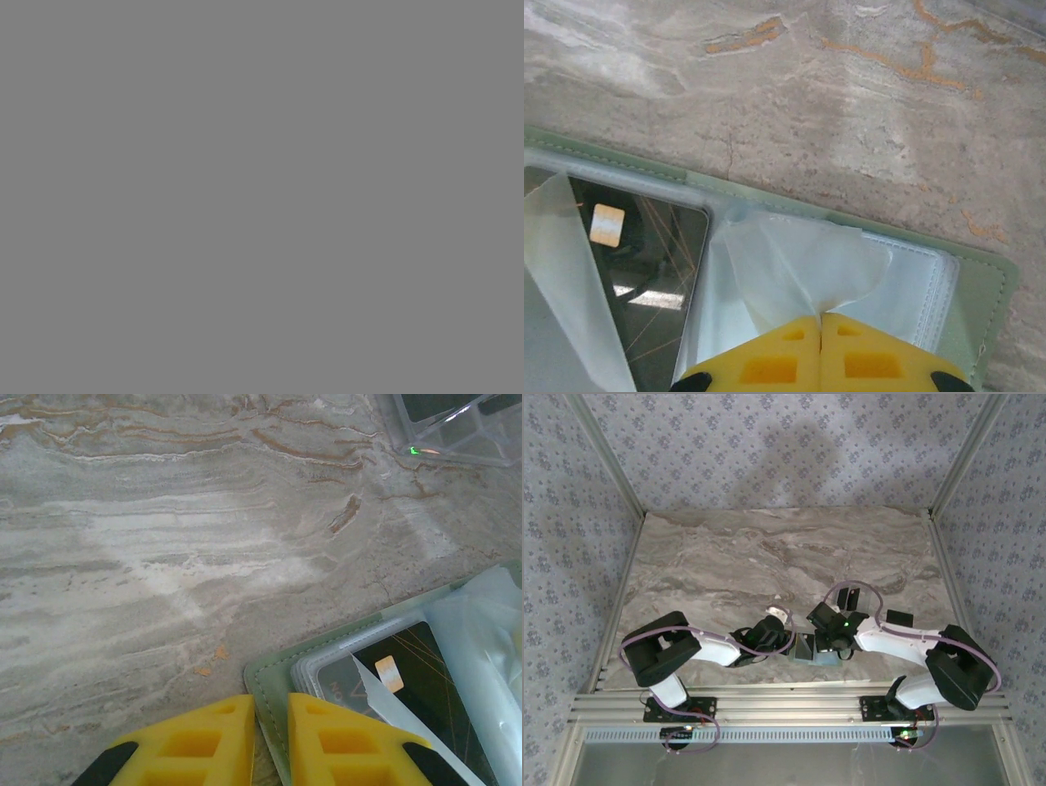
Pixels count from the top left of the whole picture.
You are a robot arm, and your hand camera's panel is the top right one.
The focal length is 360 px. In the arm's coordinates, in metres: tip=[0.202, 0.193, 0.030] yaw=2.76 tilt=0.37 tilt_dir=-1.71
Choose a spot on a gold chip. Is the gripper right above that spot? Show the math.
Gold chip: at (607, 225)
Where the gripper would land: (823, 320)
Offset right in the picture ≈ -0.059 m
Offset up in the picture ≈ 0.029 m
Picture right, in the arm's axes = (cos(yaw), sin(yaw)) = (cos(2.76), sin(2.76)) = (-0.928, 0.372)
Picture up, in the arm's axes = (-sin(yaw), cos(yaw)) = (-0.372, -0.928)
Move = offset right · picture right + offset up · picture up = -0.059 · (-0.928, 0.372) + 0.029 · (-0.372, -0.928) = (0.044, -0.049) m
Goal = tip + move = (0.202, 0.193) + (0.044, -0.049) = (0.246, 0.144) m
Length of the move = √(0.044² + (-0.049)²) = 0.066 m
Lined up (within 0.02 m)? 0.066 ≥ 0.02, so no
